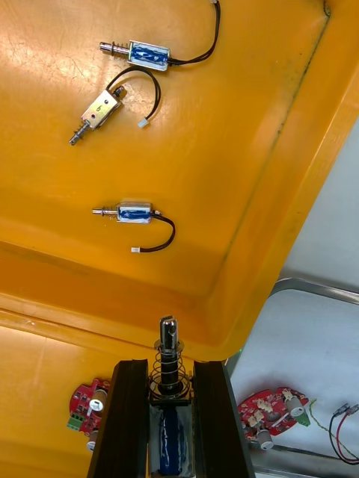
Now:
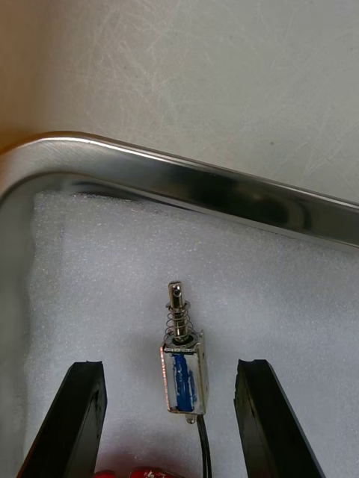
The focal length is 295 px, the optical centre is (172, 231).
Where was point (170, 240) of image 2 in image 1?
[305, 300]
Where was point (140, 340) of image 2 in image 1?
[286, 337]
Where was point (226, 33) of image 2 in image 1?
[336, 233]
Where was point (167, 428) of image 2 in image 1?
[289, 372]
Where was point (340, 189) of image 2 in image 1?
out of view
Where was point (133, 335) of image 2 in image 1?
[283, 335]
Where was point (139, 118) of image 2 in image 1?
[300, 258]
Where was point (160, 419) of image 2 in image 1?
[287, 368]
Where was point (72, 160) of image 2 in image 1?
[296, 286]
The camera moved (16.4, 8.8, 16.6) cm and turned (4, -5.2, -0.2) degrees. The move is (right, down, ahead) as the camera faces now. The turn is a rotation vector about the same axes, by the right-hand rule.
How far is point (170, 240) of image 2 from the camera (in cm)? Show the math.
In image 1: (305, 300)
Lens distortion: small
With the camera's turn undone = (305, 300) rotated by (-4, 5.2, 0.2) degrees = (341, 327)
Parallax in x = 341 − 170 = 171 px
Pixels from centre = 341 − 172 = 169 px
Depth = (focal length × move right − pixels from centre × move ahead) ÷ parallax = (295 × 16.4 − 169 × 16.6) ÷ 171 = (4838 − 2805.4) ÷ 171 = 2032.6 ÷ 171 = 11.9 cm
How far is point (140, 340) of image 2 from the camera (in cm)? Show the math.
In image 1: (286, 337)
Lens distortion: small
With the camera's turn undone = (286, 337) rotated by (-4, 5.2, 0.2) degrees = (321, 366)
Parallax in x = 321 − 140 = 181 px
Pixels from centre = 321 − 172 = 149 px
Depth = (focal length × move right − pixels from centre × move ahead) ÷ parallax = (295 × 16.4 − 149 × 16.6) ÷ 181 = (4838 − 2473.4) ÷ 181 = 2364.6 ÷ 181 = 13.1 cm
